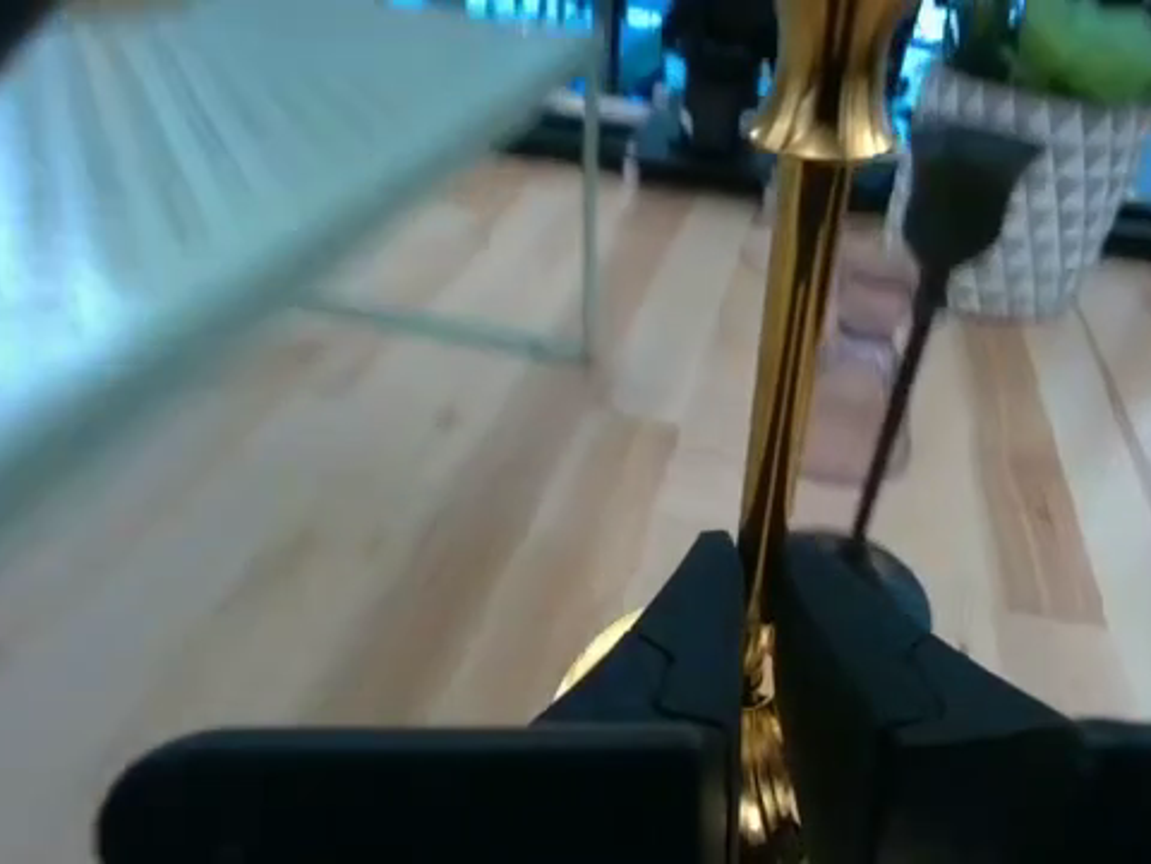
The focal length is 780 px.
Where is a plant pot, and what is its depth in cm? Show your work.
Position in the image: (1020, 284)
Opposite edges: (996, 317), (1039, 93)
Span in the image = sqrt((1039 - 996)^2 + (317 - 93)^2) = 228 px
Actual span ≈ 12.6 cm
Distance = focal length * actual span / span in the image = 780 * 12.6 / 228 = 43.1 cm
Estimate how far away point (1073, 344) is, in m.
0.460
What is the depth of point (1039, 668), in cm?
27.3
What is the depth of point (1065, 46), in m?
0.392
